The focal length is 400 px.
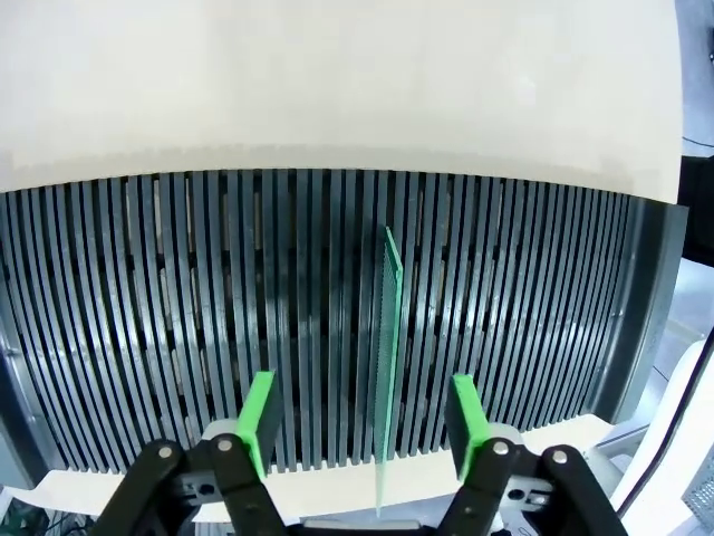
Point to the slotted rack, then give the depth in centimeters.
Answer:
(167, 313), 18.4 centimeters

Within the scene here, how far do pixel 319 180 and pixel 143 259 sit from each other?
9.3 cm

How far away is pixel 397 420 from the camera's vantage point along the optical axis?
23.5 centimetres

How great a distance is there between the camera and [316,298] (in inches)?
7.79

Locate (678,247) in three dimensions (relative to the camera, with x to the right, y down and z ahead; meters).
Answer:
(0.236, -0.022, 0.223)

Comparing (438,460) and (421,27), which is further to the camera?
(438,460)

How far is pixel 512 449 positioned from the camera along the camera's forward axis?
0.315 ft

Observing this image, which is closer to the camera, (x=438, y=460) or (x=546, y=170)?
(x=546, y=170)

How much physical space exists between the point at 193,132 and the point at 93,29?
3.44 inches

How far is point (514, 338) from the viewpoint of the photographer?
23.6 cm

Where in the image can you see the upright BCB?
(388, 324)

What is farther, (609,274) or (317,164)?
(609,274)

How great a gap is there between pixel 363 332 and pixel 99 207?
0.491ft

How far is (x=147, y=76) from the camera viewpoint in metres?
0.165

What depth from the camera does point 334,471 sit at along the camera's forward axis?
260 millimetres

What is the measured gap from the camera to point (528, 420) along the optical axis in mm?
261

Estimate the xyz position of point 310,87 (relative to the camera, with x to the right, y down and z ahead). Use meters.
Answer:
(-0.023, -0.097, 0.188)

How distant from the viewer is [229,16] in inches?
6.52

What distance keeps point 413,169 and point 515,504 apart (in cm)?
17.4
